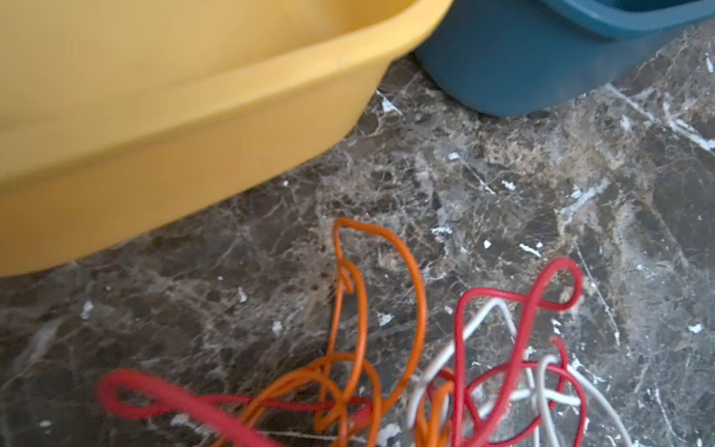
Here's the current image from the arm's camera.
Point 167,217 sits twelve centimetres from the camera.
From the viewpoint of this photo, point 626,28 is eleven centimetres away.
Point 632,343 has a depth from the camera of sixteen centimetres.
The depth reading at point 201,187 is eleven centimetres.
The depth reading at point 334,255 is fourteen centimetres.
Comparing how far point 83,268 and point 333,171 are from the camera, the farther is point 333,171.
